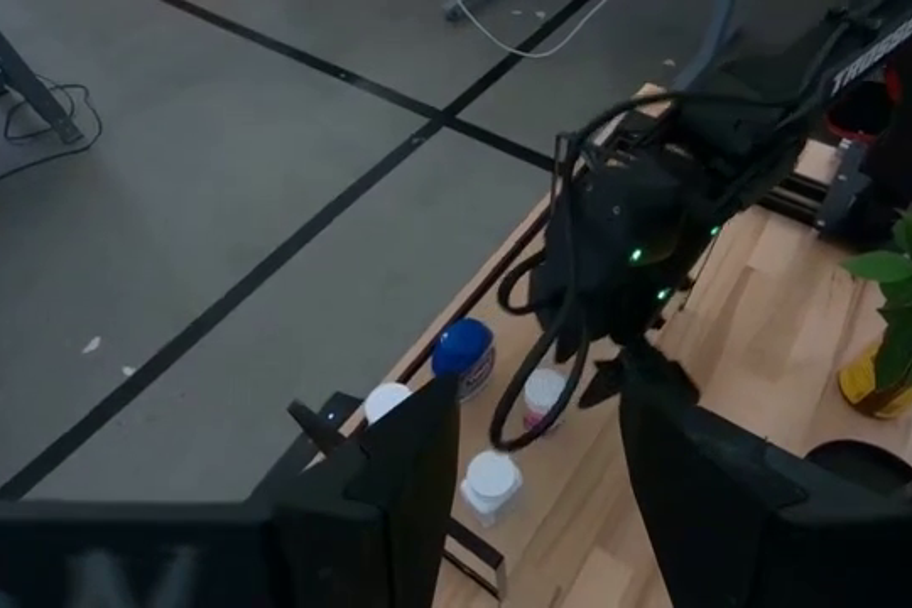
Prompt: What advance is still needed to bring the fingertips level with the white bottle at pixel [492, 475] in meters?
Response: 0.276

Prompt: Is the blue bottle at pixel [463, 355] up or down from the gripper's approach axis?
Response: down

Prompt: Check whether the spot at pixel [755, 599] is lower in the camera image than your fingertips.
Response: yes

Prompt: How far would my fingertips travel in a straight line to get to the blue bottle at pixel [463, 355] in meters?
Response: 0.401

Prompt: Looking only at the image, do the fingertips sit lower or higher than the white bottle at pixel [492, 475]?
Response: higher

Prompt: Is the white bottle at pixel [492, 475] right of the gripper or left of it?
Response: left

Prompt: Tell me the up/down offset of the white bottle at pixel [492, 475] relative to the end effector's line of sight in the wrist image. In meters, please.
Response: down 0.224

